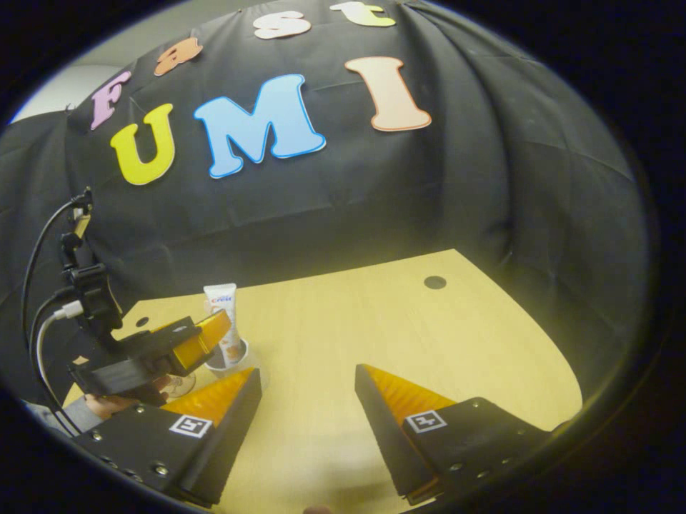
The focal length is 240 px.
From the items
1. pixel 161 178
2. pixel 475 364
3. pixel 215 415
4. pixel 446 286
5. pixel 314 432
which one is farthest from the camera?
pixel 161 178

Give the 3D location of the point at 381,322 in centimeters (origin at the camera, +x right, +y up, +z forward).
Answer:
(7.8, -14.3, 43.1)

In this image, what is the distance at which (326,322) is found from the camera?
454 millimetres

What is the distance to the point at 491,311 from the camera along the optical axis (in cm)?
38.4

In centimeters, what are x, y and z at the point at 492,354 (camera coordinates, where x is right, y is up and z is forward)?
(26.0, -17.7, 29.2)

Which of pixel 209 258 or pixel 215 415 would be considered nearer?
pixel 215 415

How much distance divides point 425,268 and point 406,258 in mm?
123

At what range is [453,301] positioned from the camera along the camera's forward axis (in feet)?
1.453

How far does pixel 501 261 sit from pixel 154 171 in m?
1.270

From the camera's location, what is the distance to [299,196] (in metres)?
0.619

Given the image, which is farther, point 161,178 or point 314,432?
point 161,178

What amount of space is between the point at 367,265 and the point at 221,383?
0.632 m

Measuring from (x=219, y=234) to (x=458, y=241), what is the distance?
0.766 metres

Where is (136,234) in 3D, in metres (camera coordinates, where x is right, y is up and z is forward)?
(-0.784, 0.110, 0.612)

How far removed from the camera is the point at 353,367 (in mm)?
335

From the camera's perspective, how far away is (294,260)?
2.297 feet

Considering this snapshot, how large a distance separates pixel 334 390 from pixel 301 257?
1.568ft

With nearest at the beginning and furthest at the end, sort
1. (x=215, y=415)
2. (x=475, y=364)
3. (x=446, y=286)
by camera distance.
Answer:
(x=215, y=415), (x=475, y=364), (x=446, y=286)

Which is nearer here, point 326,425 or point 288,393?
point 326,425

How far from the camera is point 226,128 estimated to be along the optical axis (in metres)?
0.517

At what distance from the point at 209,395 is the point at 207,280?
29.64 inches

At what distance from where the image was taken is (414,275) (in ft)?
1.873

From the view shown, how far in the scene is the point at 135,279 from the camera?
68.0cm
